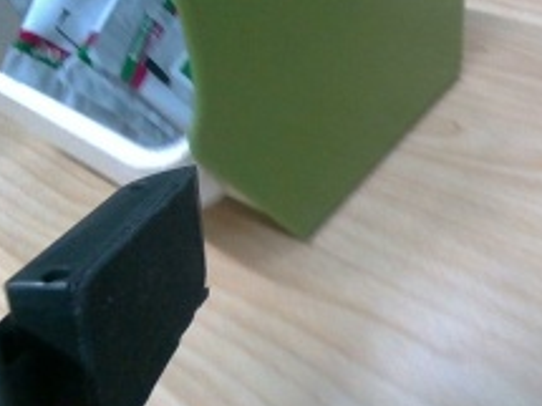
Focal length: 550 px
range to the green box @ column 323, row 23	15.7 centimeters
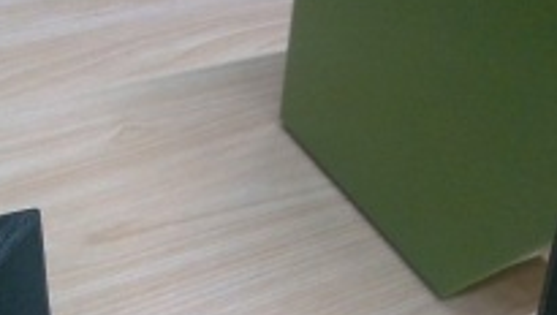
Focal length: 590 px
range to pixel column 153, row 267	20.9 centimeters
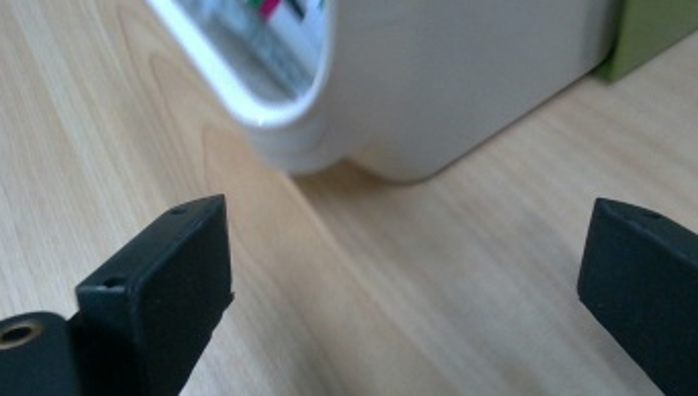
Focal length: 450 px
range to the green lid @ column 688, row 3	16.2 centimeters
